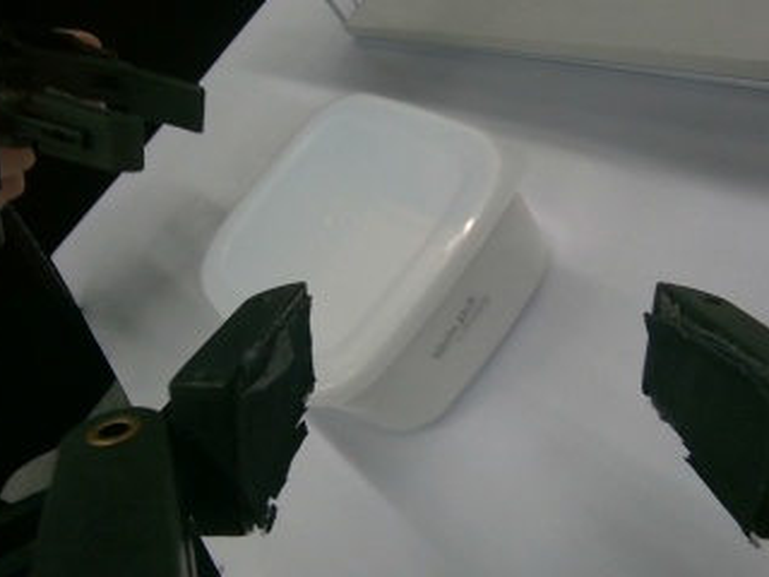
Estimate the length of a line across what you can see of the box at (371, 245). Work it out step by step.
Real size: about 13.0 cm
Edge pixels: (271, 163), (494, 347)
Size in pixels = sqrt((494 - 271)^2 + (347 - 163)^2) = 289 px
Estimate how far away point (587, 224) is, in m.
0.221
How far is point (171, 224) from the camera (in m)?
0.399
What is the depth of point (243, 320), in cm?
8.3
